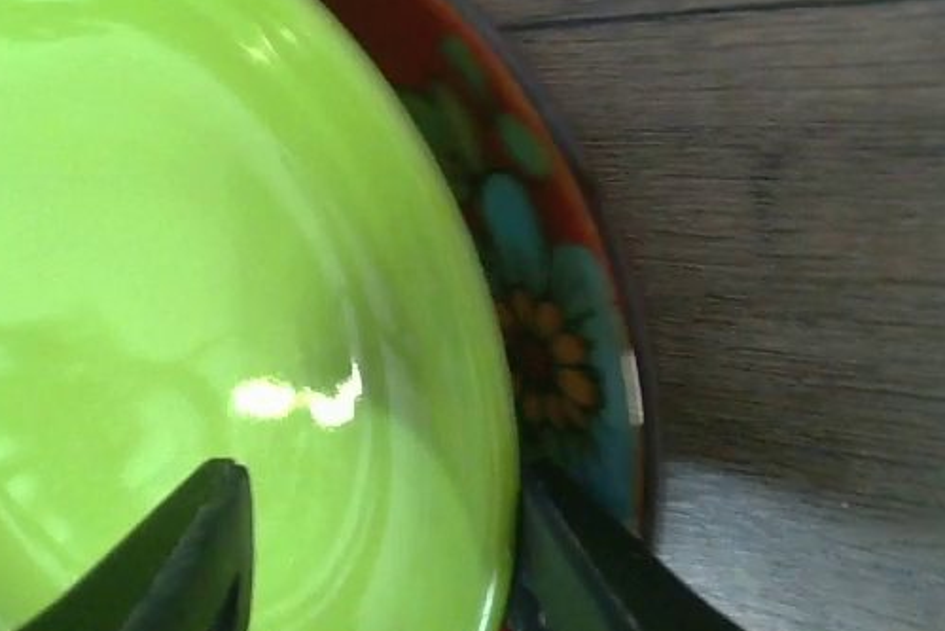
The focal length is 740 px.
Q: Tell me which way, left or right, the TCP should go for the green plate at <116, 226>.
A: left
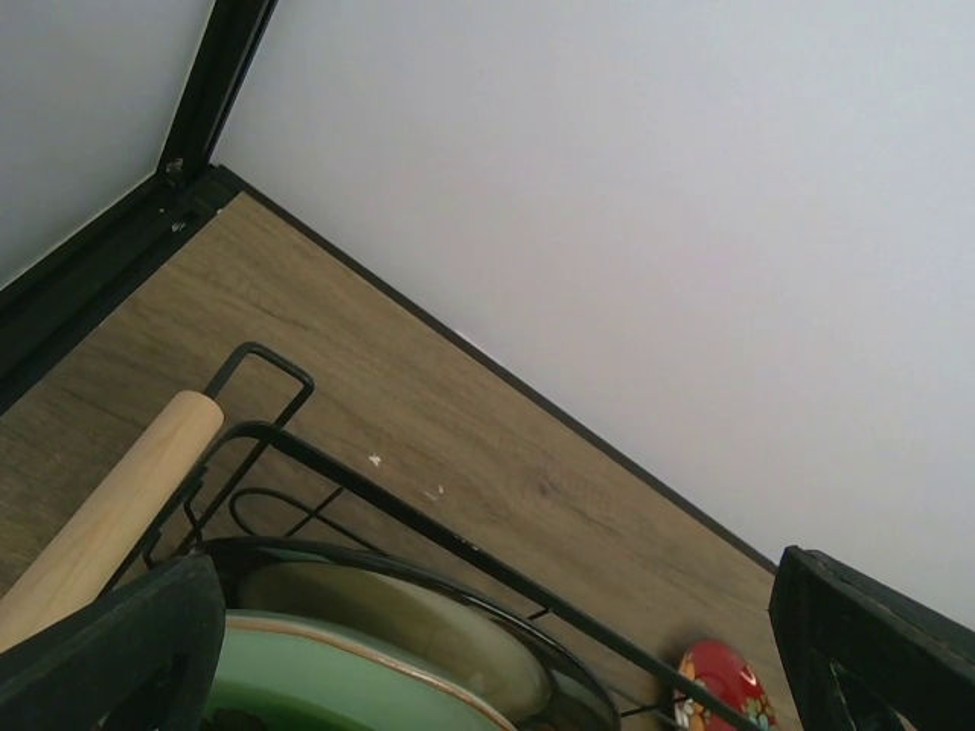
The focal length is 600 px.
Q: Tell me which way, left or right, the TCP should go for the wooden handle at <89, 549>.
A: left
